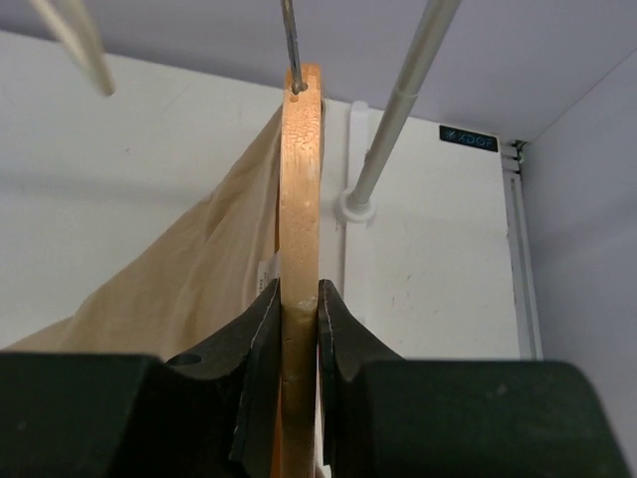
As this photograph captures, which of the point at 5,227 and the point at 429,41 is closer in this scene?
the point at 429,41

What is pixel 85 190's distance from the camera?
52.4cm

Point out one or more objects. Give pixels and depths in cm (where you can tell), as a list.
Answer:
- white label (267, 269)
- metal hook (289, 40)
- shirt (189, 279): 47.8 cm

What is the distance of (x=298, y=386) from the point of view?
0.12m

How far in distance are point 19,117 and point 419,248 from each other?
60.5 centimetres

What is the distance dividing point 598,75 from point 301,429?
0.68 meters

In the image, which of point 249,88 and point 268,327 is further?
point 249,88

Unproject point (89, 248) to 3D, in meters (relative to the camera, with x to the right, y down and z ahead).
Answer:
(-0.296, 0.005, 0.497)

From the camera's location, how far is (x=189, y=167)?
22.21 inches

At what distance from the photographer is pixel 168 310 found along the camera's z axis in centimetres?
47.2

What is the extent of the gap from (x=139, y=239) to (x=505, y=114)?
611 millimetres

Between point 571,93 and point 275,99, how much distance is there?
467 millimetres

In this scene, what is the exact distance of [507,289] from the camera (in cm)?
58.5

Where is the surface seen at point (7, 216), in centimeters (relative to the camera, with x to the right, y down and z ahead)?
(-39.9, -3.6, 49.3)

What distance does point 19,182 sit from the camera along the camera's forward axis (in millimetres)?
512

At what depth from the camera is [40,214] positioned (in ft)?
1.65

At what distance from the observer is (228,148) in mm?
587

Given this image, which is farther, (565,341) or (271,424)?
(565,341)
